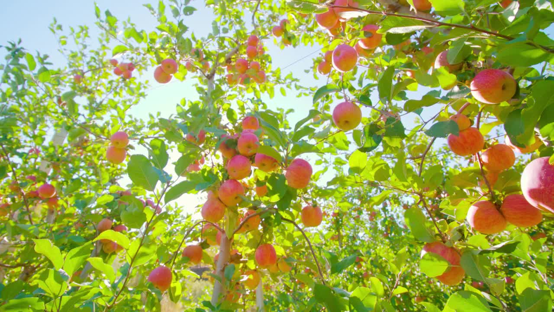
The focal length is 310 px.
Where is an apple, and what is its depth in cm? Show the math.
Position in the image: (493, 86)
Edge pixels: (470, 87), (516, 85)
Size in pixels = √((516 - 470)² + (87 - 85)²) = 46 px
Physical size ≈ 8.8 cm
Depth = focal length × physical size / size in pixels = 310 × 8.8 / 46 = 59.3 cm
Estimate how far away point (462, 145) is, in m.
0.690
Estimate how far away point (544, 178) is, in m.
0.503
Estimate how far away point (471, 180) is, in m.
0.715
